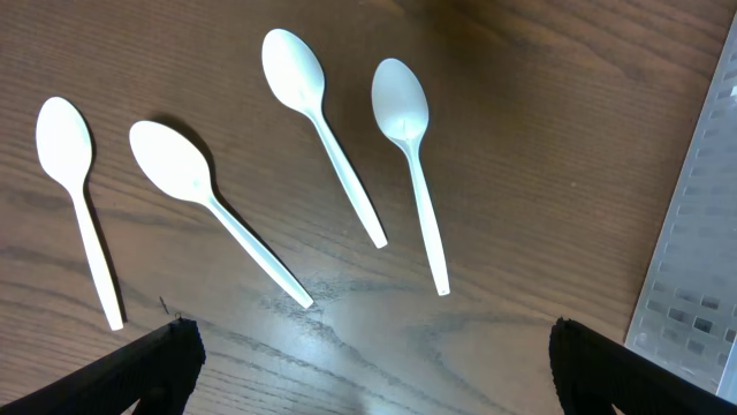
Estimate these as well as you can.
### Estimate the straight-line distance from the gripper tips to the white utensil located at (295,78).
About 20.9 centimeters

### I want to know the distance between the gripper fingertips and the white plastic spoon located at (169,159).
About 22.2 centimeters

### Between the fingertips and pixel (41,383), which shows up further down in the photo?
Pixel (41,383)

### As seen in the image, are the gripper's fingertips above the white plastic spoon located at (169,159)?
No

